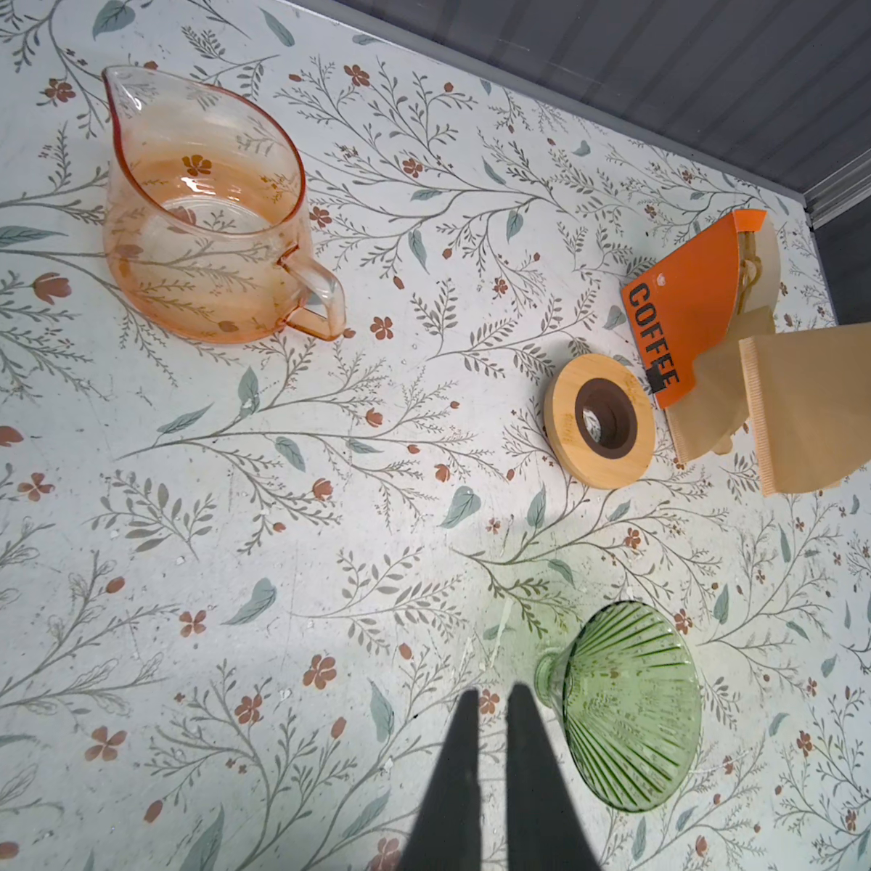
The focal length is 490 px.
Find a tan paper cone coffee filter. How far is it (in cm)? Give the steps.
Location: (829, 412)
Endpoints: (846, 326), (862, 464)
Size in pixels = √((862 − 846)² + (464 − 326)²) = 139 px
Actual size ≈ 7.5 cm
Distance = focal length × actual size ÷ size in pixels = 490 × 7.5 ÷ 139 = 26.4 cm
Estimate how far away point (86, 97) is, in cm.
28.0
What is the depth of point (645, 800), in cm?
25.3
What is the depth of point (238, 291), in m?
0.25
